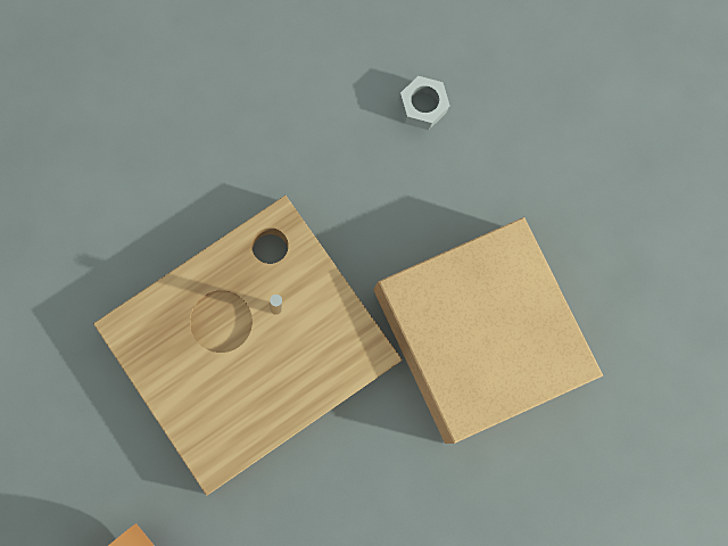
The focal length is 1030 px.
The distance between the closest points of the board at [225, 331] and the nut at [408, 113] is 8.5 cm.
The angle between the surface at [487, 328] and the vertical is 90 degrees.
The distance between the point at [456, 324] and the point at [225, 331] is 12.7 cm.
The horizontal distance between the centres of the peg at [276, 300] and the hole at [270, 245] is 3.6 cm.
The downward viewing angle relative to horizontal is 79 degrees.
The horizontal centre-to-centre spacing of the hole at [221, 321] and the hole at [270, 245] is 5.1 cm.
